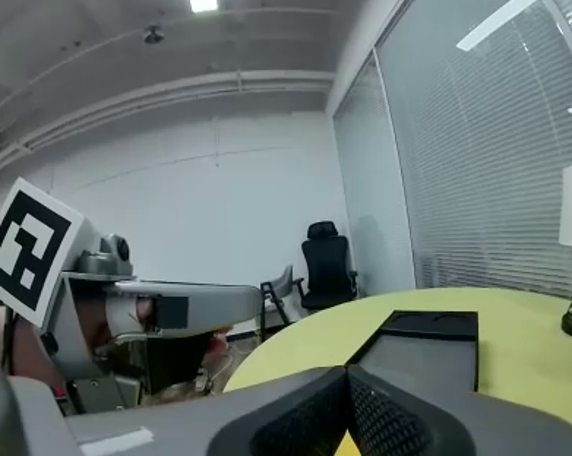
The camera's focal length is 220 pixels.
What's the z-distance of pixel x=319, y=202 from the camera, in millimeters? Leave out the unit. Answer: 2483
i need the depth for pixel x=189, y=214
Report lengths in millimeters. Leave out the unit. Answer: 2521
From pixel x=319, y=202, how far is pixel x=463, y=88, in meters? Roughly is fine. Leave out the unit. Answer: 1.86
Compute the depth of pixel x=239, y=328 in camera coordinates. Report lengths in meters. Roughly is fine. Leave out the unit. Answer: 2.43
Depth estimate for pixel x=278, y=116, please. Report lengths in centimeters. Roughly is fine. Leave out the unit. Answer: 257
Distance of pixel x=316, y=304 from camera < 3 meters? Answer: Yep.
